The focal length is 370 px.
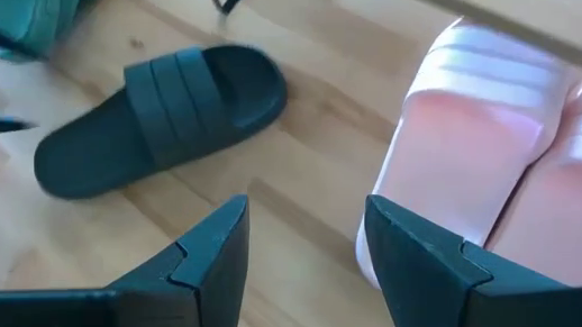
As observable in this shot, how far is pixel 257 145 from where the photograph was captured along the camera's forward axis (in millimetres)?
326

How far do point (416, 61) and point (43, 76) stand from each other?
391 mm

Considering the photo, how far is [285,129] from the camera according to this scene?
32.6cm

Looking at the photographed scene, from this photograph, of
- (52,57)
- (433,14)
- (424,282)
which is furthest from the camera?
(52,57)

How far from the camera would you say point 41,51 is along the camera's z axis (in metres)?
0.36

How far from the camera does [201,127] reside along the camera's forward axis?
29.8 centimetres

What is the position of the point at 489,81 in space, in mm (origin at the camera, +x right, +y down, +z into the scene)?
(134, -56, 247)

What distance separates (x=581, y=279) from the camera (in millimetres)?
236

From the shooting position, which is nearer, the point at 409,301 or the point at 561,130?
the point at 409,301

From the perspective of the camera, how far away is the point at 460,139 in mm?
269

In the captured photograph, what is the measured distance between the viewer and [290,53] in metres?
0.34

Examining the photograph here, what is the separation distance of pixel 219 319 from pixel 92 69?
393mm

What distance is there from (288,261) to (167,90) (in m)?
0.17

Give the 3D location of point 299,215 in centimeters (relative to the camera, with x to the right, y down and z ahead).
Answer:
(0.7, 4.3, 30.5)

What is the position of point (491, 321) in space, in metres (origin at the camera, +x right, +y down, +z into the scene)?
(0.030, 0.024, 0.056)

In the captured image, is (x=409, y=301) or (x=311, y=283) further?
(x=311, y=283)

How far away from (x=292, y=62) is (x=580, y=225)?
0.25 meters

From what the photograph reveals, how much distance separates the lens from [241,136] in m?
0.31

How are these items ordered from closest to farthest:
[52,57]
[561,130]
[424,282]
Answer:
1. [424,282]
2. [561,130]
3. [52,57]

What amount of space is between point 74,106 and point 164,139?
15.6 cm

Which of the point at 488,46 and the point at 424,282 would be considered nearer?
the point at 424,282

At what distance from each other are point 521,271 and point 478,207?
8.42 inches

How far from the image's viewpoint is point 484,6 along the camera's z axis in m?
0.16
